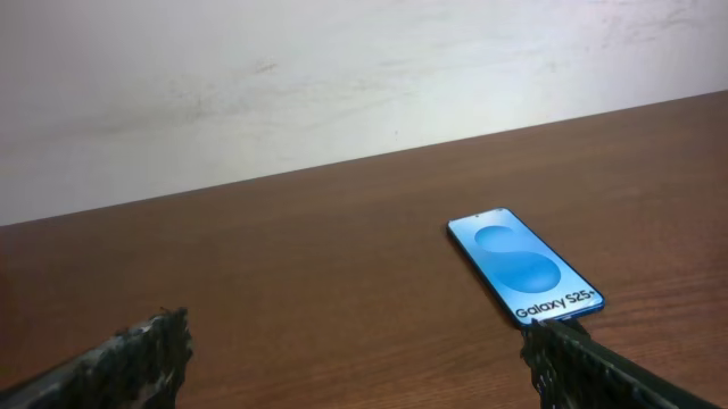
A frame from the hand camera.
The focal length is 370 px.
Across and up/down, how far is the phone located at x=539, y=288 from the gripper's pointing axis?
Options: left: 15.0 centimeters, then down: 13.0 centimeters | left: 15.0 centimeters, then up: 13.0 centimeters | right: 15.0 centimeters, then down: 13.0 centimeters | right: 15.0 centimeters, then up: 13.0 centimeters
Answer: right: 15.0 centimeters, then down: 13.0 centimeters
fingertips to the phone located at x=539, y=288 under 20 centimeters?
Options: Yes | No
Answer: No
